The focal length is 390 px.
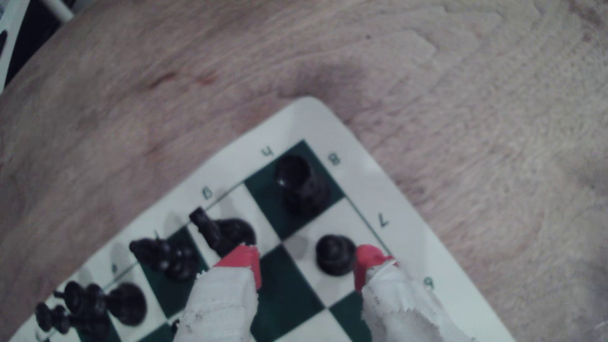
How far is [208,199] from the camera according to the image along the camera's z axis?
0.195 meters

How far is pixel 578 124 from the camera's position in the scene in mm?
176

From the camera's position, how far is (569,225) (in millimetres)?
160

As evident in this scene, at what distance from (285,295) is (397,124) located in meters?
0.100

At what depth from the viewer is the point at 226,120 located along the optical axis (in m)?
0.211

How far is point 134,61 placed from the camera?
0.243 m

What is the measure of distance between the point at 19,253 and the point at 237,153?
21.0 cm

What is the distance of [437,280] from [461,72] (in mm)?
113

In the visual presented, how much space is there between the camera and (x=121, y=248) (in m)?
0.195

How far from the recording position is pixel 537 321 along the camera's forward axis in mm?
148

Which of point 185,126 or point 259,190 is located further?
point 185,126

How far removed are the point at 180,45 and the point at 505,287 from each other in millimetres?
246

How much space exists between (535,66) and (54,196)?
331 millimetres

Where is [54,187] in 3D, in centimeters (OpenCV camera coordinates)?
(-19.3, 0.6, 22.1)

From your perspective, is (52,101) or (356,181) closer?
(356,181)

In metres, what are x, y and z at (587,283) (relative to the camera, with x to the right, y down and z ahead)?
(0.139, 0.055, 0.147)

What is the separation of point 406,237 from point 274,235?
0.203 ft

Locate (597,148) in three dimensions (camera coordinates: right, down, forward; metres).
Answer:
(0.161, -0.018, 0.169)

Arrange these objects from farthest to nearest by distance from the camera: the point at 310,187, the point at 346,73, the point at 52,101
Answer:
1. the point at 52,101
2. the point at 346,73
3. the point at 310,187

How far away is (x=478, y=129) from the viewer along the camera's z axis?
0.186 m

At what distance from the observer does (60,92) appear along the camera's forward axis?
254 millimetres

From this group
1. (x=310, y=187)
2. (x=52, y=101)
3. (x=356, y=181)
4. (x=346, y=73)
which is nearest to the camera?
(x=310, y=187)
